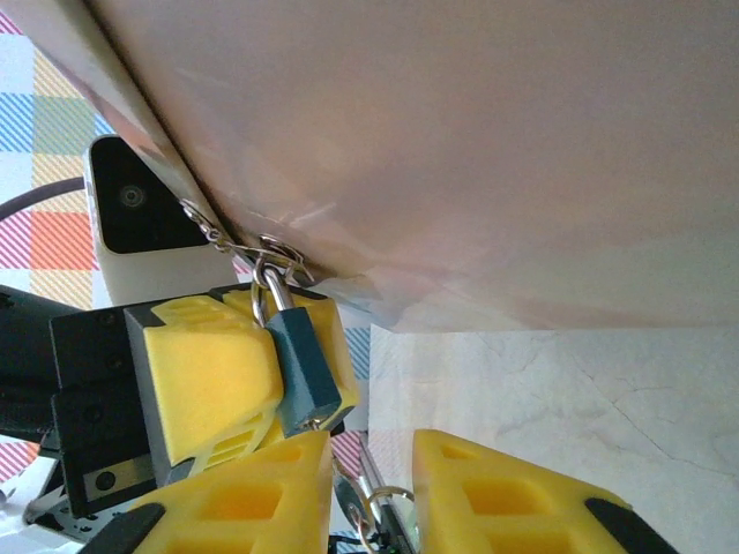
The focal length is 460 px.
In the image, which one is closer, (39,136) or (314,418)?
(314,418)

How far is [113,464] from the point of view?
0.148 meters

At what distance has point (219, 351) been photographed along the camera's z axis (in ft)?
0.342

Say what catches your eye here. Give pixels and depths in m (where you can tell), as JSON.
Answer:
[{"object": "padlock", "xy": [305, 372], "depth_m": 0.101}, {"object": "tin", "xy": [462, 139]}, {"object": "key", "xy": [361, 468], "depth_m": 0.704}]

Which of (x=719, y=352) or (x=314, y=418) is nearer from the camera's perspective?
(x=314, y=418)

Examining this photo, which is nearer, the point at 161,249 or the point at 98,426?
the point at 98,426

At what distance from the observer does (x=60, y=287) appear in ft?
2.232

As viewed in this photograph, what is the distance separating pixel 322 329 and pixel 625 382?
0.127 metres

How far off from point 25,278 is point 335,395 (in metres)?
0.758

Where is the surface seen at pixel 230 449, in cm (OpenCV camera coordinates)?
(-3.5, 4.4, 11.7)

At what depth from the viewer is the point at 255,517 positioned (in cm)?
7.3

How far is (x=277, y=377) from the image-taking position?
0.104 m

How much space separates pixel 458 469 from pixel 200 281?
127 millimetres

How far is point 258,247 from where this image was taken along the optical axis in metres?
0.111

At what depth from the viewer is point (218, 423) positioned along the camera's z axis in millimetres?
103

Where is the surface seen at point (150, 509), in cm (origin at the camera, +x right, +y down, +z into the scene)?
(-3.0, 3.2, 6.3)

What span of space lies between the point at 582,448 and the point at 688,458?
55 millimetres

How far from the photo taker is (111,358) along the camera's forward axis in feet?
0.492
